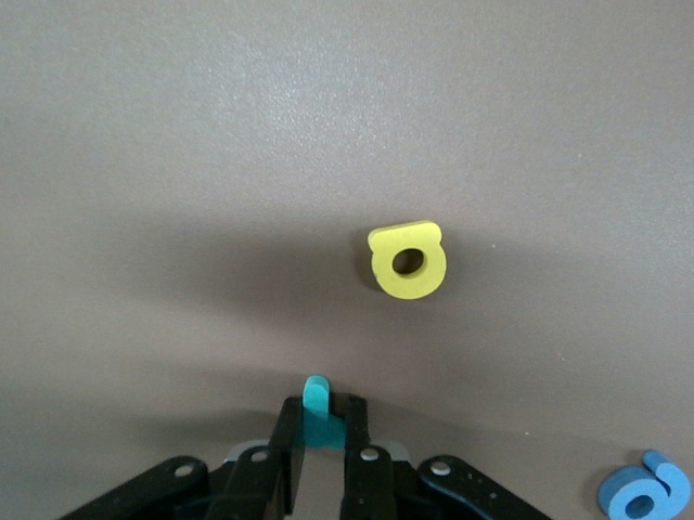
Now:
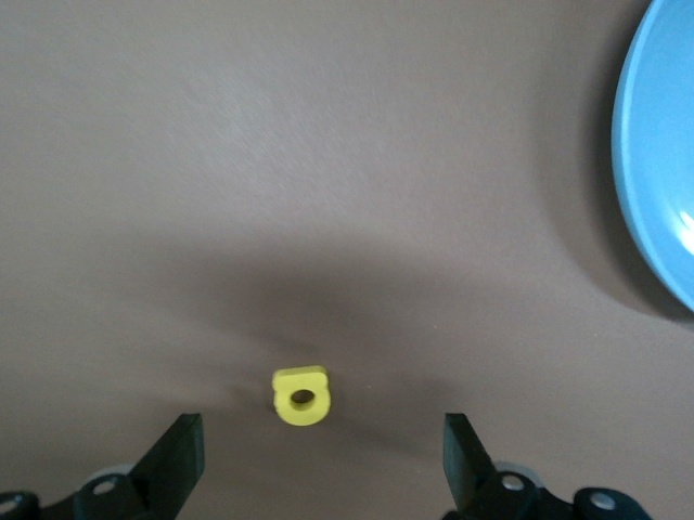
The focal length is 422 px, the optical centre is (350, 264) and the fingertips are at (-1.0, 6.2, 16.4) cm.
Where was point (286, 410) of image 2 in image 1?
[390, 278]
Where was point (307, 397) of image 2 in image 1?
[415, 261]
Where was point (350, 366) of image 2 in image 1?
[467, 221]
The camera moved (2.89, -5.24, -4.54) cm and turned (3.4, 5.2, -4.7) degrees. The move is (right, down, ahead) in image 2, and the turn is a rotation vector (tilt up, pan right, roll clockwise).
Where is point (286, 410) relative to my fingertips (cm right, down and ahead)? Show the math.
In image 1: (390, 278)
Lens distortion: small
Corrected for the turn = (390, 278) rotated by (-3.4, -5.2, 4.7) degrees = (349, 305)
Shift in y = 305 - 410 = -105 px
Pixels from centre = 305 - 264 = 41 px
Depth = (focal length × move down - pixels from centre × move ahead) / shift = (422 × (-5.24) - 41 × (-4.54)) / (-105) = (-2211.28 - (-186.14)) / (-105) = -2025.14 / (-105) = 19.3 cm
Right of the camera = (x - centre x) × depth / focal length = (286 - 350) × 19.3 / 422 = -2.9 cm
Down from the camera = (y - centre y) × depth / focal length = (410 - 264) × 19.3 / 422 = 6.7 cm
Offset = (right, down, depth) - fingertips = (-2.9, 6.7, 19.3) - (-1.0, 6.2, 16.4) = (-1.9, 0.5, 2.9) cm
Between the fingers? no
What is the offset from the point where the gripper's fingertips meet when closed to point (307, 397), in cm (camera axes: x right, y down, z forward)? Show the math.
In image 1: (415, 261)
Lens distortion: small
Corrected for the turn = (415, 261) rotated by (-3.4, -5.2, 4.7) degrees = (375, 290)
Shift in y = 290 - 397 = -107 px
Pixels from centre = 290 - 264 = 26 px
Depth = (focal length × move down - pixels from centre × move ahead) / shift = (422 × (-5.24) - 26 × (-4.54)) / (-107) = (-2211.28 - (-118.04)) / (-107) = -2093.24 / (-107) = 19.6 cm
Right of the camera = (x - centre x) × depth / focal length = (307 - 350) × 19.6 / 422 = -2.0 cm
Down from the camera = (y - centre y) × depth / focal length = (397 - 264) × 19.6 / 422 = 6.2 cm
Offset = (right, down, depth) - fingertips = (-2.0, 6.2, 19.6) - (-1.0, 6.2, 16.4) = (-1.0, 0.0, 3.2) cm
Between the fingers? no
